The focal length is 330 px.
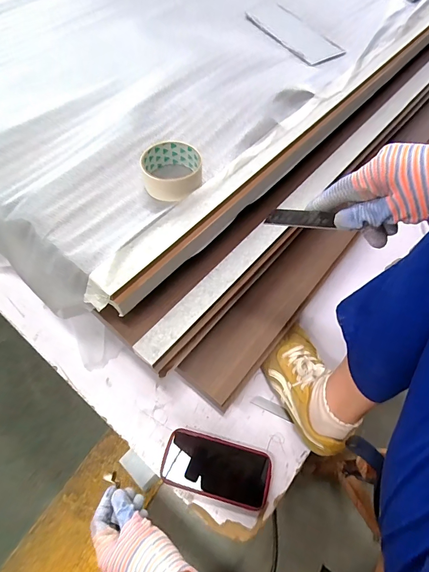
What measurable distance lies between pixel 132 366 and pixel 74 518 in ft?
1.098

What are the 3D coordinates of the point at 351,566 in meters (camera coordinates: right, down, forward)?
(0.260, 0.533, 0.637)

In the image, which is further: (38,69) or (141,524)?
(38,69)

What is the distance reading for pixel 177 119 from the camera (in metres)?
0.565

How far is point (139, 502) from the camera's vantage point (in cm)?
43.8

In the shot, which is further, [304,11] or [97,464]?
[304,11]

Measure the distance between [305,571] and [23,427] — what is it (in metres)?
0.639

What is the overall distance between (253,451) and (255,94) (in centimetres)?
61.2

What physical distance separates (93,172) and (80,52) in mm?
410

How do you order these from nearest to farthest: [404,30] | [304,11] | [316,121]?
[316,121] → [404,30] → [304,11]

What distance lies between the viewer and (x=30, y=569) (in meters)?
0.621

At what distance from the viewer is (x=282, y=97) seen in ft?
1.951

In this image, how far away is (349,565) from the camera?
63.8 centimetres

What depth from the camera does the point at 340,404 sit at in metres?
0.488

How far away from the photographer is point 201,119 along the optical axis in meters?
0.566

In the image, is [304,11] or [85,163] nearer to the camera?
[85,163]

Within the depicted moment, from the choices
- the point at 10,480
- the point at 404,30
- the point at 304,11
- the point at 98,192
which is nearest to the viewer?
the point at 98,192

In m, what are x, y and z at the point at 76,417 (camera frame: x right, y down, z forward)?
(-0.318, 0.304, 0.773)

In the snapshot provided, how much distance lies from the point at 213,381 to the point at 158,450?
14.8 centimetres

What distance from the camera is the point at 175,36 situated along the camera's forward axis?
30.51 inches

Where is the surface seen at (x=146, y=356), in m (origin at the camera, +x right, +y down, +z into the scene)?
(-0.096, 0.098, 0.468)

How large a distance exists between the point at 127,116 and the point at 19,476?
2.383ft

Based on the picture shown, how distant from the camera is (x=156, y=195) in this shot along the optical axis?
19.24 inches
